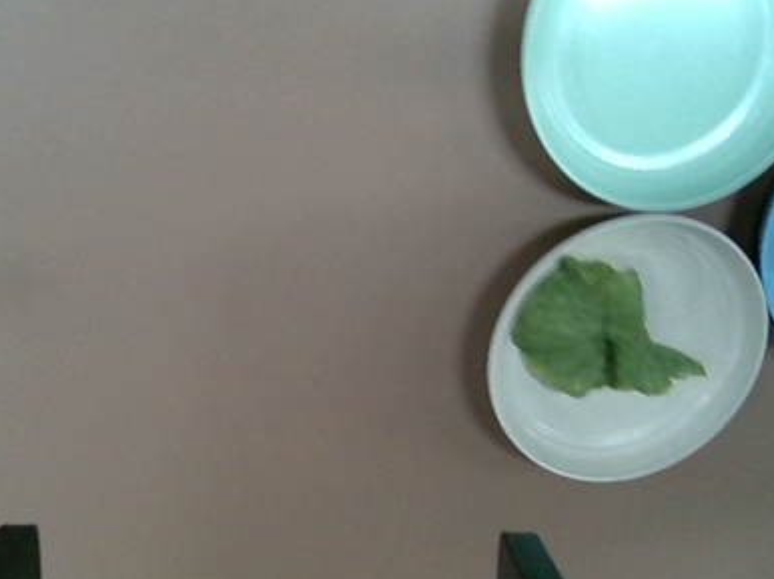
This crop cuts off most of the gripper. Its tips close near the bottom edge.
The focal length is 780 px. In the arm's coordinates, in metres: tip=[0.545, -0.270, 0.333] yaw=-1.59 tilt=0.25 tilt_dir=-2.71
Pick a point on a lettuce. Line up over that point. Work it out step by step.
Lettuce: at (594, 331)
Where the gripper would land: (239, 210)
Error right in the image ≈ 0.230 m
Error up in the image ≈ -0.089 m
Image right, in the arm's axes = (cos(yaw), sin(yaw)) = (cos(-1.59), sin(-1.59)) = (-0.019, -1.000)
Image up, in the arm's axes = (-sin(yaw), cos(yaw)) = (1.000, -0.019)
Move = error right · image right + error up · image up = 0.230 · (-0.019, -1.000) + (-0.089) · (1.000, -0.019) = (-0.093, -0.228) m
Target = tip + move = (0.545, -0.270) + (-0.093, -0.228) = (0.452, -0.498) m
Length of the move = √((-0.093)² + (-0.228)²) = 0.246 m
Lined up to begin with (within 0.02 m)? 0.246 ≥ 0.02, so no
